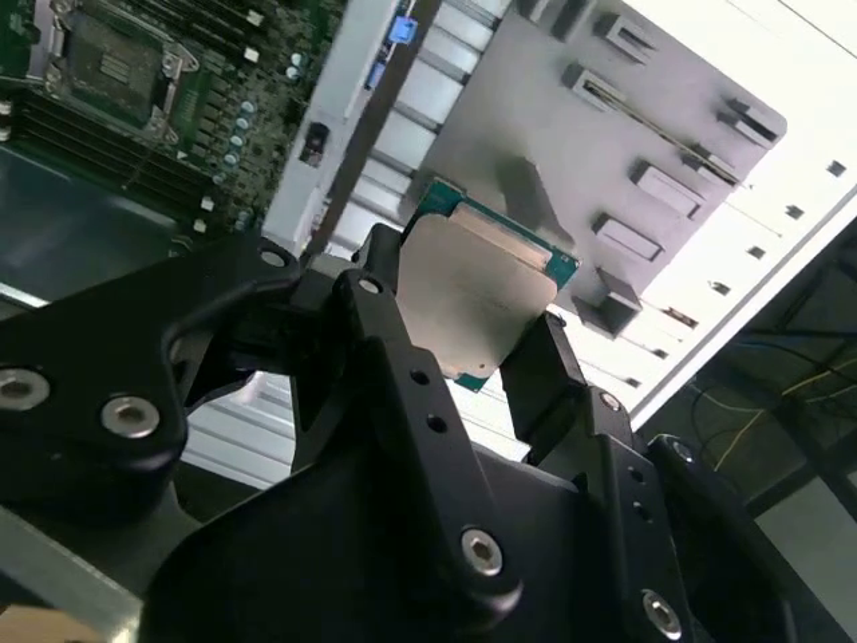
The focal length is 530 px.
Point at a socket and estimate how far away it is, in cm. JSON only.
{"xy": [114, 60], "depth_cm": 35.9}
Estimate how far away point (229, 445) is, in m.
0.58
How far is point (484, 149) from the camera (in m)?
0.40
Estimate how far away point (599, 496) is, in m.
0.09
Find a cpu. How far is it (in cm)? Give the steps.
Location: (472, 281)
Opposite edges: (399, 252), (527, 326)
Size in pixels = √((527 - 399)² + (326 - 252)²) = 148 px
Physical size ≈ 4.1 cm
Distance from the camera = focal length · physical size / size in pixels = 530 · 4.1 / 148 = 14.7 cm
